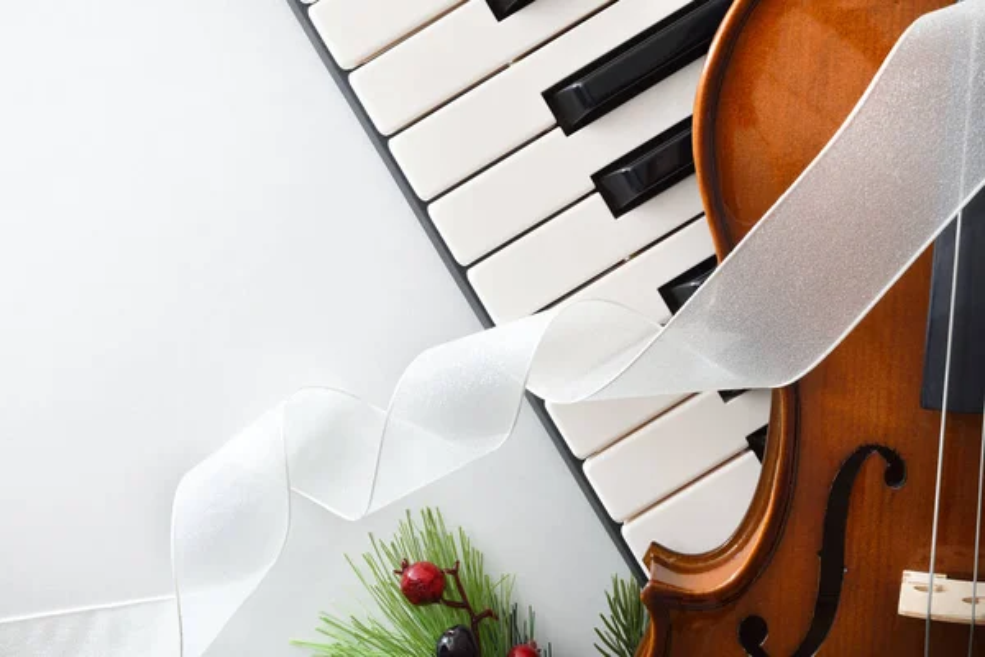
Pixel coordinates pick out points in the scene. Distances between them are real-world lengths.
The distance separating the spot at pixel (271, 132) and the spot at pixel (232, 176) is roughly 2 centimeters.
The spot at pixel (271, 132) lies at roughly 53 centimeters from the camera.
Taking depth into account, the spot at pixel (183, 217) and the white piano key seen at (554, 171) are 14 centimeters apart.
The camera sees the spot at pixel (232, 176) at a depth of 53 centimeters.
